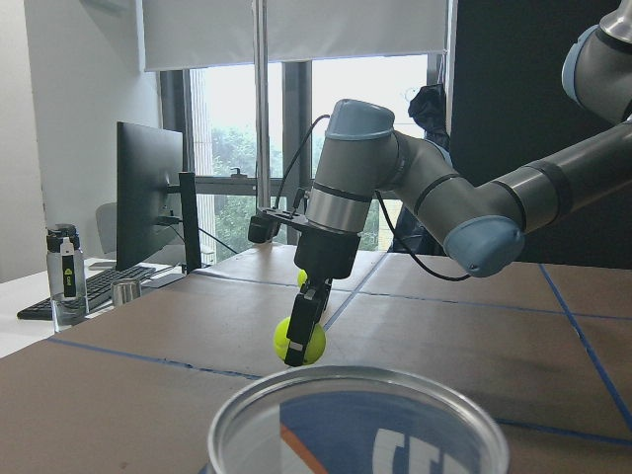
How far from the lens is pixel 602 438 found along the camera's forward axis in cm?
46.7

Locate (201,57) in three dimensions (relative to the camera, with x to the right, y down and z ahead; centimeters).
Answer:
(-66.1, -105.1, 265.3)

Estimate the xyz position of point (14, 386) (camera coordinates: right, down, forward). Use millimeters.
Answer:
(-378, 184, 572)

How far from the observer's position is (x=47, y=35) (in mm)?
2111

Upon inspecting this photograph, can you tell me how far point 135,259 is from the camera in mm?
1042

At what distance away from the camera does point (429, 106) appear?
2219 millimetres

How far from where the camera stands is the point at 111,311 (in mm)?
839

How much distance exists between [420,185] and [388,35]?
197.6cm

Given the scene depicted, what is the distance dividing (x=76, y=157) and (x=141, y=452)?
2.188 m

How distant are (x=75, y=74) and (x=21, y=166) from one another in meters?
0.532

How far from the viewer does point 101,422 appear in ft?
1.637

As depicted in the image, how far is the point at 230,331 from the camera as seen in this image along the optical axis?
0.753m

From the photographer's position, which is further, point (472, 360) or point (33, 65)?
point (33, 65)

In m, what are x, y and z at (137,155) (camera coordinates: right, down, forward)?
(-0.398, -0.187, 1.023)

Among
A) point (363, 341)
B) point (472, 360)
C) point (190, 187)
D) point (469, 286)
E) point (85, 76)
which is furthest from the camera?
point (85, 76)

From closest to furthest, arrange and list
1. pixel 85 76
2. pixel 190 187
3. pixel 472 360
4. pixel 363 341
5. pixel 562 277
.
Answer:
pixel 472 360 < pixel 363 341 < pixel 562 277 < pixel 190 187 < pixel 85 76

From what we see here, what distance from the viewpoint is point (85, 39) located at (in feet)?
7.621

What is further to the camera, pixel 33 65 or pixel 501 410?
pixel 33 65

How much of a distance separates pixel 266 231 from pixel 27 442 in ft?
1.085

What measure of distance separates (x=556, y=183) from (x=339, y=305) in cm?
46.3

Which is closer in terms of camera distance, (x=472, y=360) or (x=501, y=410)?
(x=501, y=410)

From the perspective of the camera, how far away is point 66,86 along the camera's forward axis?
87.27 inches

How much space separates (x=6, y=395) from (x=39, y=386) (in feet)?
0.114
